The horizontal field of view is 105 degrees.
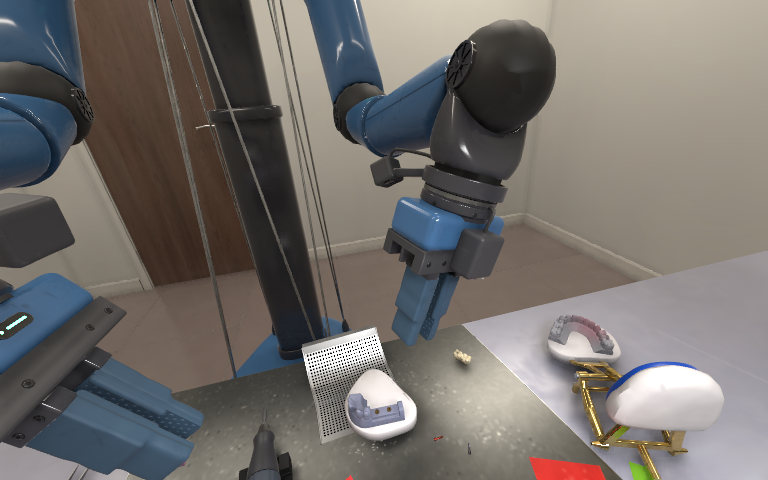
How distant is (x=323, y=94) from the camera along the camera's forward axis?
189.0cm

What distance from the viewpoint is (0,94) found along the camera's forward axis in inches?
11.18

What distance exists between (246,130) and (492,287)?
5.159 feet

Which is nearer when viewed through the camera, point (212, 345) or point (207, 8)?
point (207, 8)

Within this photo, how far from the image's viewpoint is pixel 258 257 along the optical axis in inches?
34.80

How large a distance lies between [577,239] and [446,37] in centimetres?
165.1

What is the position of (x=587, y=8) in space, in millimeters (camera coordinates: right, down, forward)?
(1225, -1393, 1782)

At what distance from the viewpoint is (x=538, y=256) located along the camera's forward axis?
210.6cm

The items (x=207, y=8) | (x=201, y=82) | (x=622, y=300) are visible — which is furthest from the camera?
(x=201, y=82)

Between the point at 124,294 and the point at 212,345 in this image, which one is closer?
the point at 212,345

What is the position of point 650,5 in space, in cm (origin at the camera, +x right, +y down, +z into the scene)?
(132.5, -116.6, 147.2)

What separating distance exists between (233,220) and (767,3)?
2.768 m

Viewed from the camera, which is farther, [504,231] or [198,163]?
[504,231]

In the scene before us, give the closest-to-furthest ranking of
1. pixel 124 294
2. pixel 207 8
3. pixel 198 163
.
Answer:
pixel 207 8 → pixel 198 163 → pixel 124 294

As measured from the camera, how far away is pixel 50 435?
6.09 inches

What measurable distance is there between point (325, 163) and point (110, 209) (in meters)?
1.356

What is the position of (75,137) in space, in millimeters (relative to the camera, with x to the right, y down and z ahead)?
(-375, -124, 360)

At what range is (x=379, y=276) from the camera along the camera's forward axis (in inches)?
79.65

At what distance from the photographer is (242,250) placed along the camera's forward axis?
215.8 cm

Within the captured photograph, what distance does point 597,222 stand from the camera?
195.7cm

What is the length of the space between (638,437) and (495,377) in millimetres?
116

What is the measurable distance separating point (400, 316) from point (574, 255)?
7.323 feet

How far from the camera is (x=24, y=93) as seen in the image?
12.58 inches
